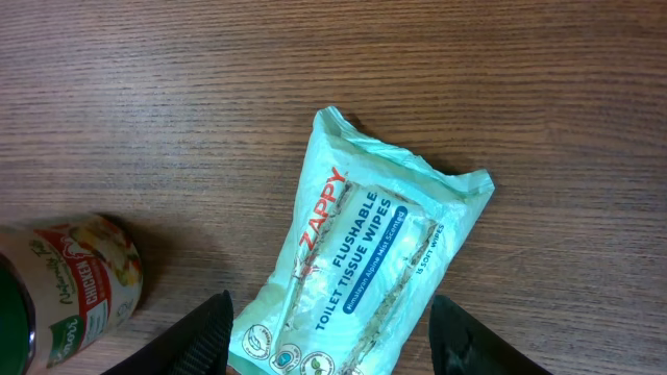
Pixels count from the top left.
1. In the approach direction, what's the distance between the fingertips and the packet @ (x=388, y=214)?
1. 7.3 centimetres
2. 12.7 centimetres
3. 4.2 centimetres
3
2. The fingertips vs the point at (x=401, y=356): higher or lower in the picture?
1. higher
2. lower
1
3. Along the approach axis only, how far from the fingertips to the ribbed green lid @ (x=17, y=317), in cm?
1.2 centimetres
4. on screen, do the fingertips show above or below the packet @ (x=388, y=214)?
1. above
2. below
2
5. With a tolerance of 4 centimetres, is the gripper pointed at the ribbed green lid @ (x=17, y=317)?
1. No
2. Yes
1
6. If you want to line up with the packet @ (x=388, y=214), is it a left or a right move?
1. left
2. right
2
